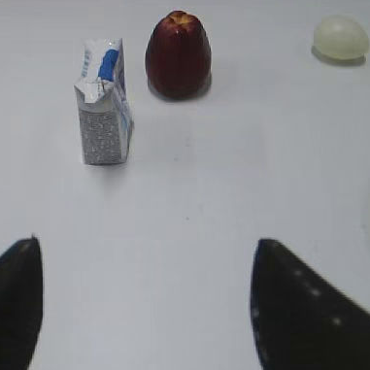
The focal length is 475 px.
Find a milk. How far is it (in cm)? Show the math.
Location: (105, 104)
Endpoints: (96, 42), (110, 164)
Span in the image = √((110 − 96)² + (164 − 42)²) = 123 px
Real span ≈ 10.4 cm
Distance from the camera = focal length × real span / span in the image = 475 × 10.4 / 123 = 40.2 cm
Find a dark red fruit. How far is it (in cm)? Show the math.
Location: (179, 53)
Endpoints: (178, 11), (178, 100)
Span in the image = 100 − 11 = 89 px
Real span ≈ 8.4 cm
Distance from the camera = focal length × real span / span in the image = 475 × 8.4 / 89 = 44.8 cm
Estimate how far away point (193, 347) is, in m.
0.320
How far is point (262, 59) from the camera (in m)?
0.506
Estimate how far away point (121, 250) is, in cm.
36.2
